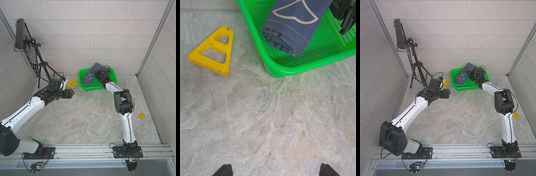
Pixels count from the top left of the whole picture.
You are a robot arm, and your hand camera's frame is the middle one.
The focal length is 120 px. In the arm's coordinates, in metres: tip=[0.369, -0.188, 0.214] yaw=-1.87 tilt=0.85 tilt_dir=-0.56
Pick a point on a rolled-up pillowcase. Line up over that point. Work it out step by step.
Rolled-up pillowcase: at (296, 16)
Spot straight below the gripper: (254, 151)
Gap right in the image: about 0.050 m
Gap up in the image: about 0.225 m
Image right, in the arm's axes = (cos(yaw), sin(yaw)) = (cos(-1.87), sin(-1.87)) = (-0.295, -0.956)
Image up, in the arm's axes = (-sin(yaw), cos(yaw)) = (0.956, -0.295)
Move = gap right * image right + gap up * image up = 0.050 * (-0.295, -0.956) + 0.225 * (0.956, -0.295) = (0.200, -0.114) m
Target = tip + move = (0.369, -0.188) + (0.200, -0.114) = (0.569, -0.302) m
Distance to move = sqrt(0.200^2 + (-0.114)^2) = 0.230 m
Lined up before the move (within 0.02 m)? 0.230 >= 0.02, so no
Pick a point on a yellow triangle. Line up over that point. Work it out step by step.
Yellow triangle: at (213, 52)
Spot straight below the gripper: (254, 151)
Gap right in the image: about -0.115 m
Gap up in the image: about 0.220 m
Image right, in the arm's axes = (cos(yaw), sin(yaw)) = (cos(-1.87), sin(-1.87)) = (-0.295, -0.956)
Image up, in the arm's axes = (-sin(yaw), cos(yaw)) = (0.956, -0.295)
Move = gap right * image right + gap up * image up = -0.115 * (-0.295, -0.956) + 0.220 * (0.956, -0.295) = (0.244, 0.045) m
Target = tip + move = (0.369, -0.188) + (0.244, 0.045) = (0.613, -0.143) m
Distance to move = sqrt(0.244^2 + 0.045^2) = 0.248 m
Lined up before the move (within 0.02 m)? 0.248 >= 0.02, so no
